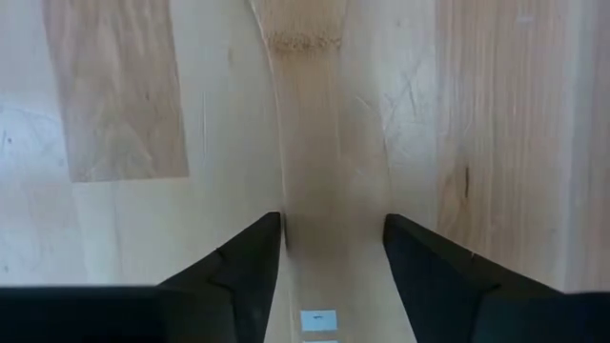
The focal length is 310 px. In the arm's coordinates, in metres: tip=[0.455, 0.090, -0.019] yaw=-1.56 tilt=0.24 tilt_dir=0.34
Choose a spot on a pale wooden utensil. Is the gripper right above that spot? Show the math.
Pale wooden utensil: pixel (324, 171)
Where the gripper would land: (335, 225)
Offset right in the picture ≈ -0.004 m
Offset up in the picture ≈ 0.019 m
Picture right, in the arm's axes = (cos(yaw), sin(yaw)) = (cos(-1.56), sin(-1.56)) = (0.011, -1.000)
Picture up, in the arm's axes = (-sin(yaw), cos(yaw)) = (1.000, 0.011)
Move = offset right × picture right + offset up × picture up = -0.004 × (0.011, -1.000) + 0.019 × (1.000, 0.011) = (0.019, 0.004) m
Goal = tip + move = (0.455, 0.090) + (0.019, 0.004) = (0.474, 0.094) m
Length of the move = √(0.019² + 0.004²) = 0.019 m
Lined up (within 0.02 m)? 0.019 < 0.02, so yes
